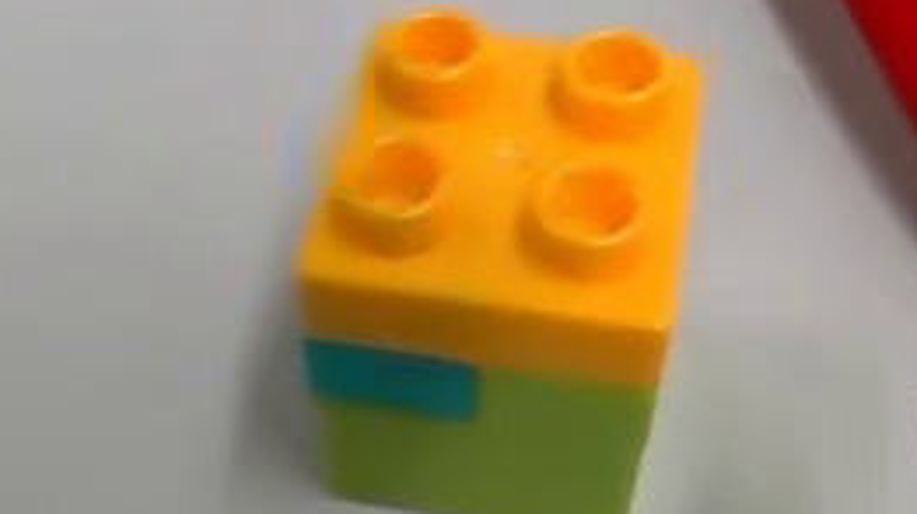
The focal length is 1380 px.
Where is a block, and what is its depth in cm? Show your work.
Position in the image: (498, 298)
Edges: (332, 174), (683, 215)
Span in pixels = sqrt((683 - 332)^2 + (215 - 174)^2) = 353 px
True span ≈ 2.9 cm
Distance = focal length * true span / span in pixels = 1380 * 2.9 / 353 = 11.3 cm
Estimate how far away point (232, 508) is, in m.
0.14
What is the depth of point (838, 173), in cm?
15.4
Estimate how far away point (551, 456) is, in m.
0.12
